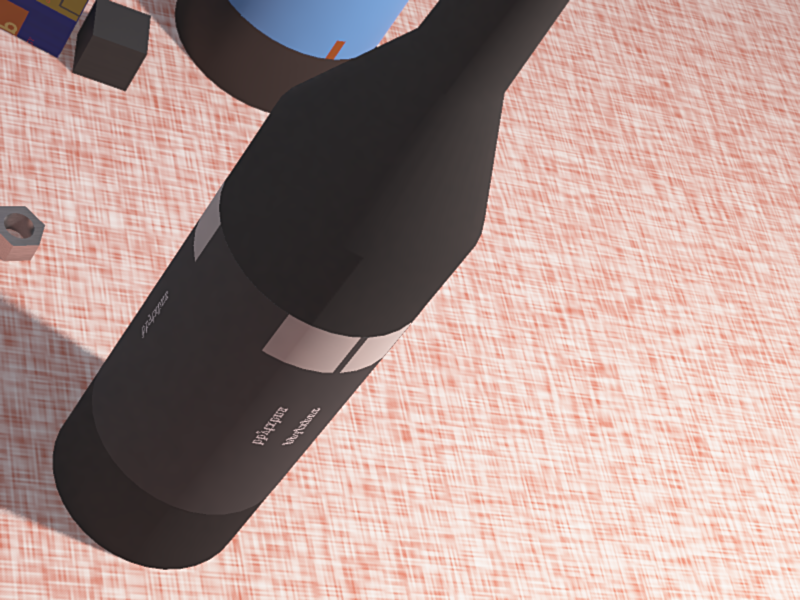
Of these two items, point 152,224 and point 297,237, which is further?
point 152,224

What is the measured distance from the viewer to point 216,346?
64.0 cm

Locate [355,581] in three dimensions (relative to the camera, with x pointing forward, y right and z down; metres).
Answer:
(0.766, -0.017, 0.107)

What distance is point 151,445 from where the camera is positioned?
2.225 ft

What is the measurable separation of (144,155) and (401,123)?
28.7 cm

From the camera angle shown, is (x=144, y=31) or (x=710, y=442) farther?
(x=710, y=442)

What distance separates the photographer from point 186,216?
83.7 cm

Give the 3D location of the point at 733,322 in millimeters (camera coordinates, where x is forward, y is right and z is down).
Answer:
(972, 162, 11)

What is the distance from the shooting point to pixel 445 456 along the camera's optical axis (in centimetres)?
82.7

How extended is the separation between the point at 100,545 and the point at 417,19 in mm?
375

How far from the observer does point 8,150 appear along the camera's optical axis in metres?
0.81

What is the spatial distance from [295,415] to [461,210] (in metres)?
0.10

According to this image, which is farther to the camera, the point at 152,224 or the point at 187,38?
the point at 187,38

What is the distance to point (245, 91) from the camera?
89.1 cm

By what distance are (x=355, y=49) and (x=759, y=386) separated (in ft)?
0.83

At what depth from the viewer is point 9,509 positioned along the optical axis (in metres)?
0.71

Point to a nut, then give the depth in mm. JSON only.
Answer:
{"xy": [25, 228], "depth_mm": 784}

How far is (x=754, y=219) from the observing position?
1.03 meters
